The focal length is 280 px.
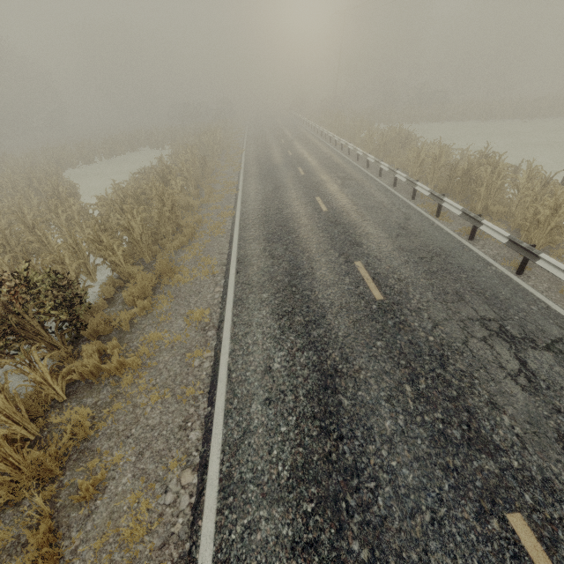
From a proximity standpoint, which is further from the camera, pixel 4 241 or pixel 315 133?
pixel 315 133

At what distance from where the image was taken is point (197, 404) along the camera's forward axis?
5086mm

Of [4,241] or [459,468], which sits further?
[4,241]

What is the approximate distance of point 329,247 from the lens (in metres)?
8.95

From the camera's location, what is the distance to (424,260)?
7.96m

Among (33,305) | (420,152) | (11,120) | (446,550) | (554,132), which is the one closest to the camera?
(446,550)

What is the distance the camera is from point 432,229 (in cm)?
961

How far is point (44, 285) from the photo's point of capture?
6113mm

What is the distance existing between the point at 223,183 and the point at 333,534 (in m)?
16.8

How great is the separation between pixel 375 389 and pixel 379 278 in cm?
333

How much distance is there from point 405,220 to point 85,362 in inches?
409

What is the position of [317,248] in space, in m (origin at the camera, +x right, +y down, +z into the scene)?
(1.14, -1.08, 8.97)

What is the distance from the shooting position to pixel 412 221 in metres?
10.2

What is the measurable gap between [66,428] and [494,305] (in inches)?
341

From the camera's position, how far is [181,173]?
50.9 feet

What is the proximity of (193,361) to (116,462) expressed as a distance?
1.99 meters

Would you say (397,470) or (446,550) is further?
(397,470)

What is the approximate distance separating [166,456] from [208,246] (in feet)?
23.6

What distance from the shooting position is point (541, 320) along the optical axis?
19.2 feet

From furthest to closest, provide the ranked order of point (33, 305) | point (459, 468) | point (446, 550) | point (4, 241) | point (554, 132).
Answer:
point (554, 132), point (4, 241), point (33, 305), point (459, 468), point (446, 550)
